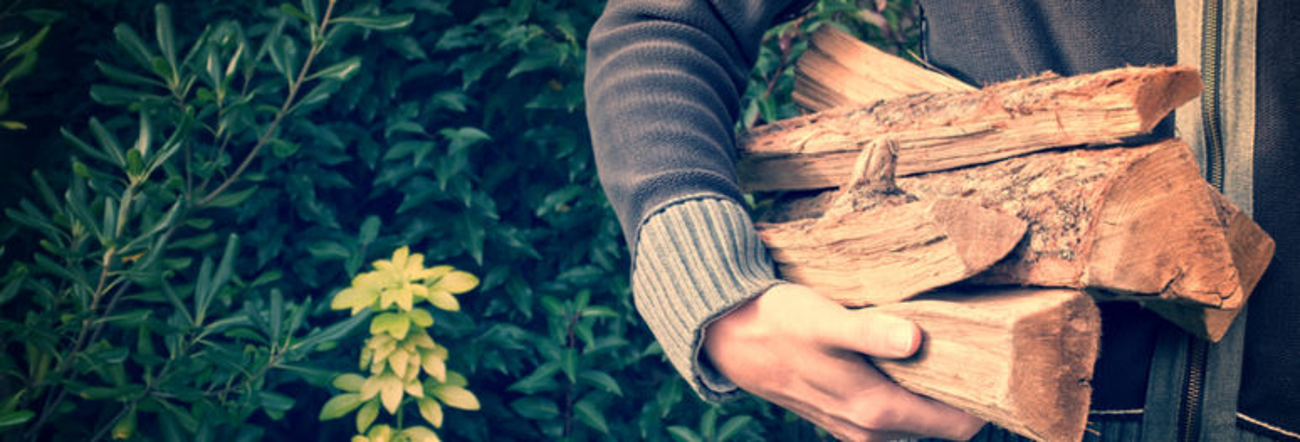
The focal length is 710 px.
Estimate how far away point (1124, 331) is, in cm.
44.1
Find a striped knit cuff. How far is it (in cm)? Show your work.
Position in the image: (697, 281)
Edge pixels: (696, 392), (704, 199)
Size in the image = √((704 − 696)² + (392 − 199)²) = 193 px
Real size ≈ 10.7 cm
Distance from the camera = focal length × real size / size in the image = 710 × 10.7 / 193 = 39.4 cm
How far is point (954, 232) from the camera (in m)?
0.331
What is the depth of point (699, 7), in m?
0.463
